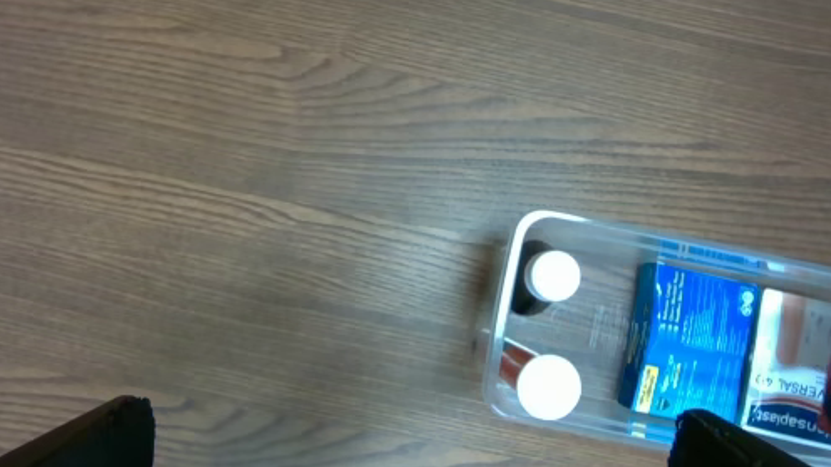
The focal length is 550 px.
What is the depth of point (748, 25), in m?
0.470
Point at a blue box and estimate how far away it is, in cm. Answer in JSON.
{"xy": [694, 308], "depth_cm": 40.7}
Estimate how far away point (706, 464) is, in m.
0.085
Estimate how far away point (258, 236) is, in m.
0.423
